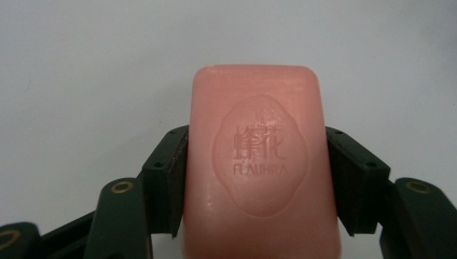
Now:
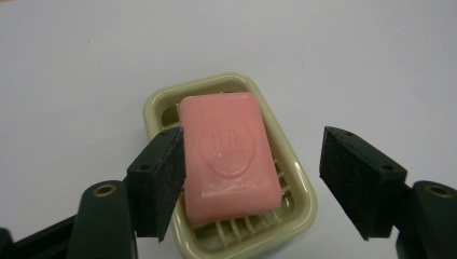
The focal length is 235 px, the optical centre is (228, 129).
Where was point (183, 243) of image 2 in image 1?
out of view
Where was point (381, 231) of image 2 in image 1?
on the gripper
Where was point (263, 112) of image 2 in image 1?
moved
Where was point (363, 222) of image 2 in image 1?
on the gripper
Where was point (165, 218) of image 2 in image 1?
on the gripper
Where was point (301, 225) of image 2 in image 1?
out of view
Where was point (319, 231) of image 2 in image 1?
out of view
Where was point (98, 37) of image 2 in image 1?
out of view
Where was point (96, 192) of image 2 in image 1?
on the gripper
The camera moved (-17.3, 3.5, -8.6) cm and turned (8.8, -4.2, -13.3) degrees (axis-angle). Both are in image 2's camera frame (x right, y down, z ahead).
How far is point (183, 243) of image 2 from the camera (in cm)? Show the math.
Same point in image 1: out of view, so can't triangulate
Depth by eye: about 12.1 cm
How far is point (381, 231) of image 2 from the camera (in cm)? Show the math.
Same point in image 1: it moves with the camera, so can't triangulate
Depth by eye: about 7.2 cm
